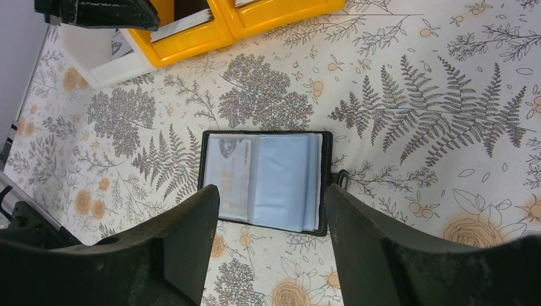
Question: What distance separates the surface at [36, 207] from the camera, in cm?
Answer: 47.9 centimetres

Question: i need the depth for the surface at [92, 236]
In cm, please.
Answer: 41.2 centimetres

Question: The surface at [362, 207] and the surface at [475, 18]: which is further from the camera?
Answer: the surface at [475, 18]

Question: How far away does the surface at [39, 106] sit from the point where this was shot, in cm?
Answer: 51.1 centimetres

